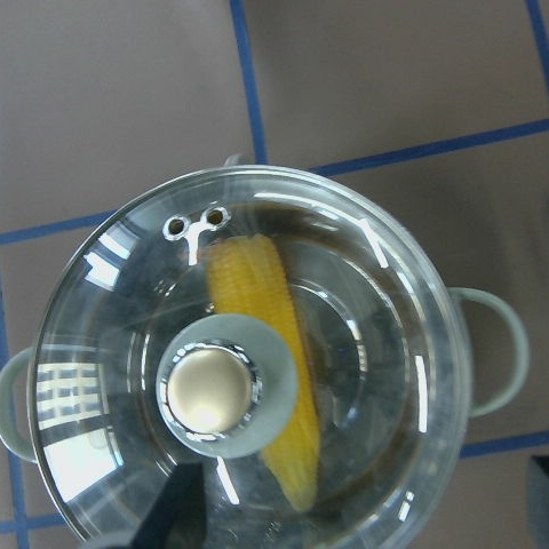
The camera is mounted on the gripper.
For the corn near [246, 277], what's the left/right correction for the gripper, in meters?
Approximately 0.059 meters left.

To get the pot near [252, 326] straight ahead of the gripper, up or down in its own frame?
You'd move up.

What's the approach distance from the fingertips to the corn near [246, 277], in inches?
I'd say 6.8 inches.

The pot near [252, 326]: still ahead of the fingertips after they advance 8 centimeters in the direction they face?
yes

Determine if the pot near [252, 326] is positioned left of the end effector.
yes

